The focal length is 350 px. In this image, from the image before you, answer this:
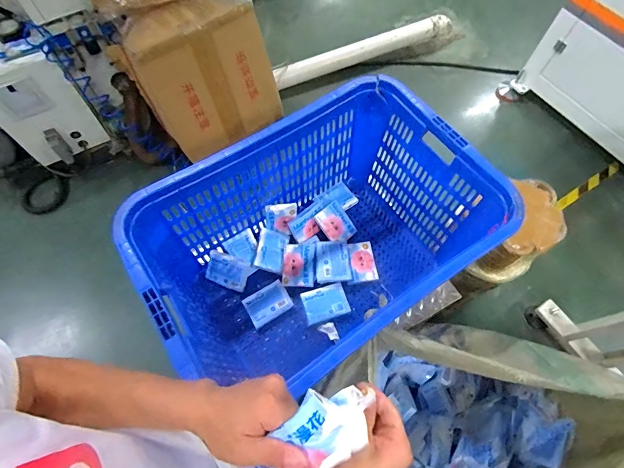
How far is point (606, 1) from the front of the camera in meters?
1.892

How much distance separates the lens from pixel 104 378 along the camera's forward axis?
15.02 inches

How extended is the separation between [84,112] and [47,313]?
3.798 feet

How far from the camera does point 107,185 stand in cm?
210.4

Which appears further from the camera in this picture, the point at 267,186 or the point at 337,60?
the point at 337,60

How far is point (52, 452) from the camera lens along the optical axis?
0.263 meters

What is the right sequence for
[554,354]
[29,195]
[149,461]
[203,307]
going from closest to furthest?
[149,461] < [554,354] < [203,307] < [29,195]

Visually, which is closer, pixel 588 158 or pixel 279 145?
pixel 279 145

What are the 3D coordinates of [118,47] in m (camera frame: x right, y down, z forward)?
(-0.951, -0.916, 1.738)

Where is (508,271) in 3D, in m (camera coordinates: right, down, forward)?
(0.600, 0.114, 1.082)

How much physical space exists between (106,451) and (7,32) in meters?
2.182

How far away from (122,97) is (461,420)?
214.2 centimetres

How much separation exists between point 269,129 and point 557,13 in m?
2.320

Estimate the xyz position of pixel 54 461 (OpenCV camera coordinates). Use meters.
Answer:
(-0.190, 0.168, 0.261)

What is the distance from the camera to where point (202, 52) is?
5.615 ft

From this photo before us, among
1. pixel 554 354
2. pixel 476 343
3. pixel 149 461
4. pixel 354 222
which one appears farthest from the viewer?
pixel 354 222

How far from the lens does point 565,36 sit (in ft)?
6.992

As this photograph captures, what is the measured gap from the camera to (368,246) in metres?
1.087

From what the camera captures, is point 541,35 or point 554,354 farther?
point 541,35

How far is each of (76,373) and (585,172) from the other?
2.799 m

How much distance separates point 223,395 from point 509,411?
82.4 centimetres

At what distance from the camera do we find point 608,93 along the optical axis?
7.040ft

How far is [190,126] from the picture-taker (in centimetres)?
180.8
